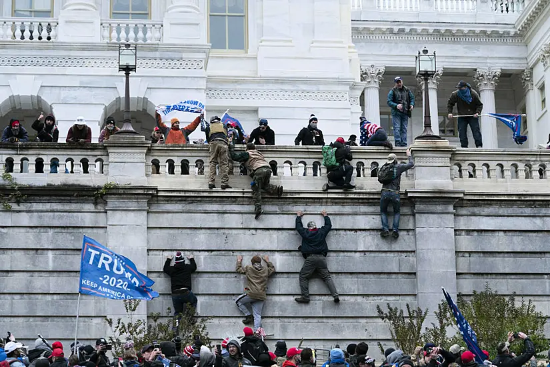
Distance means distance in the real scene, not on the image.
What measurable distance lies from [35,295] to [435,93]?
126 ft

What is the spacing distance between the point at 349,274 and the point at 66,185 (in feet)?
24.3

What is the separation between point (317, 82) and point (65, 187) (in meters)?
15.0

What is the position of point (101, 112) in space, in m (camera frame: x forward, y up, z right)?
(44.22, 2.27, -5.56)

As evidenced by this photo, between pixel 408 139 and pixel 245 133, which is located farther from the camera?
pixel 408 139

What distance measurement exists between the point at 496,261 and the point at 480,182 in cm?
212

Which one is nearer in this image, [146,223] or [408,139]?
[146,223]

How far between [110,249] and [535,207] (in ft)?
36.3

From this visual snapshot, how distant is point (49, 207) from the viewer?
3434 centimetres

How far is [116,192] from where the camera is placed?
3441 cm

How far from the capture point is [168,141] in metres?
37.0

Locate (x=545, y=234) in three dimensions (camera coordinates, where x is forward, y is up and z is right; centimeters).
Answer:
(3550, -131, 692)

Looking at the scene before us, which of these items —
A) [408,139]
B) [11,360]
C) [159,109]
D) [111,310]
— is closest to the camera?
[11,360]

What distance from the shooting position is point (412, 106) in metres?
38.9

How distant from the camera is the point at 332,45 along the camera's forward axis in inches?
1881

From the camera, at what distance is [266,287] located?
1342 inches

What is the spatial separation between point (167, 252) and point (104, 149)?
3.10 metres

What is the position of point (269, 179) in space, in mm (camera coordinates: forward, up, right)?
(34812, 92, -134)

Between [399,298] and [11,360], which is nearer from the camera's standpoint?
[11,360]

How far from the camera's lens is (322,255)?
34.4m

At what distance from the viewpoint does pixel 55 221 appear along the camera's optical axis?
34250mm

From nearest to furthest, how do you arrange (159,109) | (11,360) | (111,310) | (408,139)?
(11,360) → (111,310) → (159,109) → (408,139)

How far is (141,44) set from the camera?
44656mm
